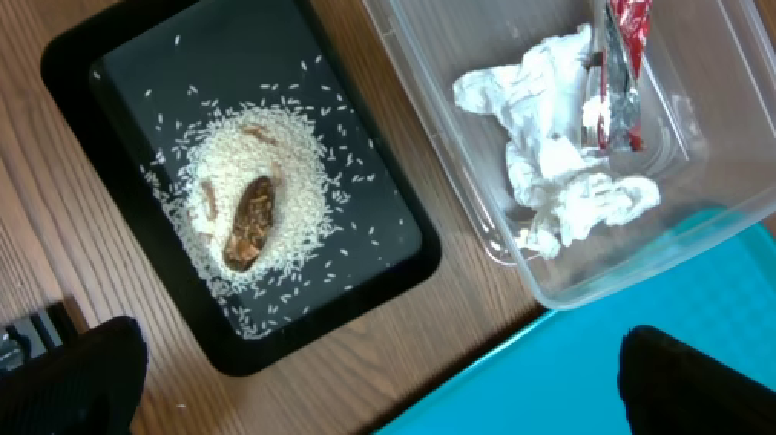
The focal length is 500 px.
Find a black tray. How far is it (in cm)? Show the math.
Position in the image: (227, 5)
Edge pixels: (126, 221), (357, 94)
Size in the image = sqrt((357 - 126)^2 + (221 - 94)^2) = 264 px
Real size ≈ 19.2 cm
Distance = focal length * real size / size in the image = 500 * 19.2 / 264 = 36.4 cm
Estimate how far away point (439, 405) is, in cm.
39.7
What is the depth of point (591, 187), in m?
0.33
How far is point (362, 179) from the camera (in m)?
0.38
